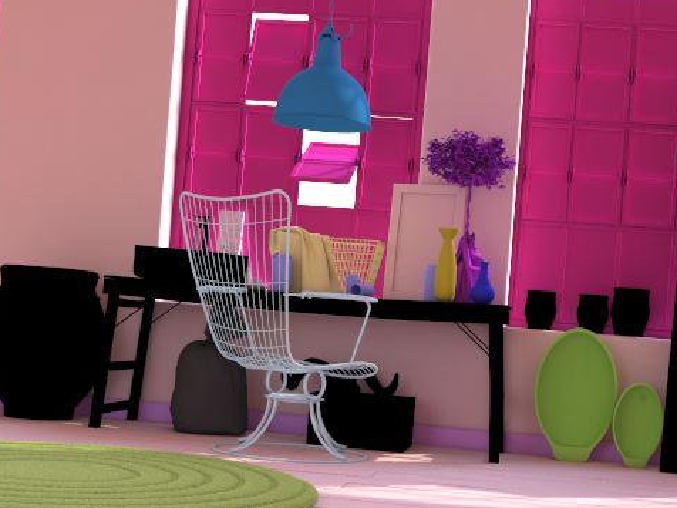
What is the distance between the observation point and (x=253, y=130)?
25.1 feet

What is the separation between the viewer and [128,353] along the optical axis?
7.47 meters

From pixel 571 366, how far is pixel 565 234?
2.65 feet

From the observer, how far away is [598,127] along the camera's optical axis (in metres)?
7.29

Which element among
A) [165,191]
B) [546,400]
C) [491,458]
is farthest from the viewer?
[165,191]

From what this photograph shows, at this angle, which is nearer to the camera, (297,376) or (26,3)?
(297,376)

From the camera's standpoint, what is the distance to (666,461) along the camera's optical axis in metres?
6.52

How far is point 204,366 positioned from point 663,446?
2.48 metres

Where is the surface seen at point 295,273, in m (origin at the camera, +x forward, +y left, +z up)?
(6.91, 0.23, -0.11)

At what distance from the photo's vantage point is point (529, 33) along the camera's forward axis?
7388mm

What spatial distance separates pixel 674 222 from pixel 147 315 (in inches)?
122

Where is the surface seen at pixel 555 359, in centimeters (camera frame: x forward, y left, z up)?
(693, -121, -58)

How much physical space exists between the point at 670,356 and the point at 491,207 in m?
1.32

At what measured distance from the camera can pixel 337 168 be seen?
7460mm

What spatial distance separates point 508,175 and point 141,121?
85.9 inches

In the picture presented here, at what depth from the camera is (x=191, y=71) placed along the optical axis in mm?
7726

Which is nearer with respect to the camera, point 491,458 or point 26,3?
point 491,458

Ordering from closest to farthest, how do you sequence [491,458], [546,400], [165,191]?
[491,458] → [546,400] → [165,191]

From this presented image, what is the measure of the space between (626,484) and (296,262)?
217 cm

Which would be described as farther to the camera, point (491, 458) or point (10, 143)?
point (10, 143)

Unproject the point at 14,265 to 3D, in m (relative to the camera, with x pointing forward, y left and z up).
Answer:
(7.00, 1.76, -0.07)

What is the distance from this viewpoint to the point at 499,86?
7199 millimetres

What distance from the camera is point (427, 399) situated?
7153 millimetres
